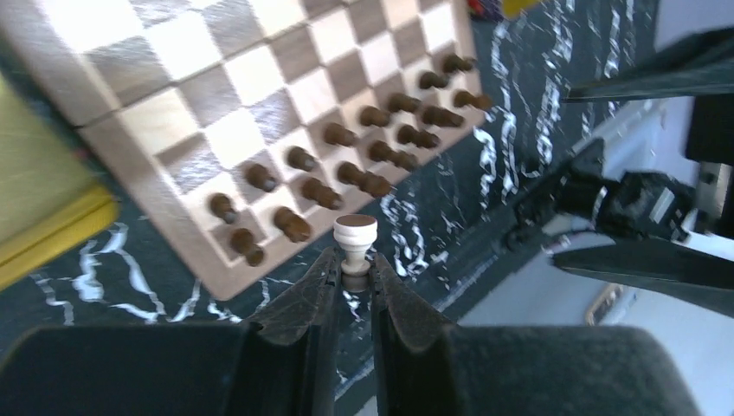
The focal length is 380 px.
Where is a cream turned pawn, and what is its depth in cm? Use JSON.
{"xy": [355, 227], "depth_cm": 13.1}
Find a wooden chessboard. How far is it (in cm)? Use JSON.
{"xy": [195, 84], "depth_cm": 21.5}
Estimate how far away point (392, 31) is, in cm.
27.5
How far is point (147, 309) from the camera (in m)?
0.27
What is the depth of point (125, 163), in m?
0.21
